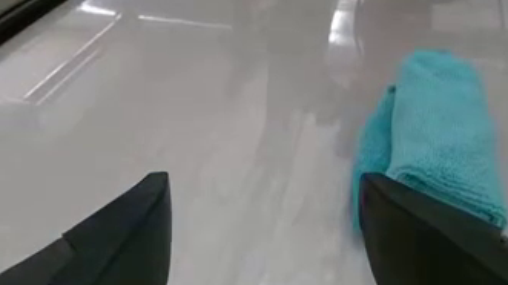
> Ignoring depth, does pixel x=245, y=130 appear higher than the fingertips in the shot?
Yes.
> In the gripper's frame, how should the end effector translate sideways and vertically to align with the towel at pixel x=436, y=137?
You'd move 0.104 metres right and 0.045 metres down.
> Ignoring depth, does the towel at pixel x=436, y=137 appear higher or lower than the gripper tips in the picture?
The towel at pixel x=436, y=137 is higher in the picture.
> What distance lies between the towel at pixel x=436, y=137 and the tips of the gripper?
Around 0.187 metres, I'd say.
